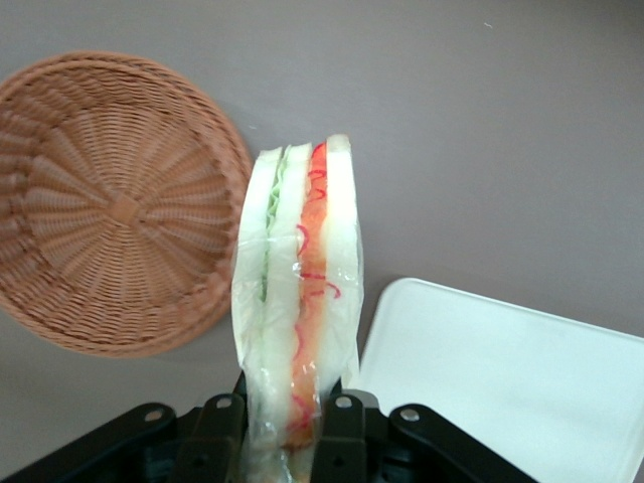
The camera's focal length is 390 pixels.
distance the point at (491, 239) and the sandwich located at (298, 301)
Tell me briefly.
Straight line: 366mm.
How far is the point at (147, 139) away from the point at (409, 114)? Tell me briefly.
Around 276mm.
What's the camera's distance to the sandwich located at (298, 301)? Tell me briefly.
Maybe 140mm.
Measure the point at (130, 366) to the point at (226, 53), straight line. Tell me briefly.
~365mm
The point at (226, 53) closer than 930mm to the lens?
yes
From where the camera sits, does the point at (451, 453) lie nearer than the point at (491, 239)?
yes
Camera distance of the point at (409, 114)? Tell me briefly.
About 420mm.
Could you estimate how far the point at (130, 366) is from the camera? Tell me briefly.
Maybe 450mm.
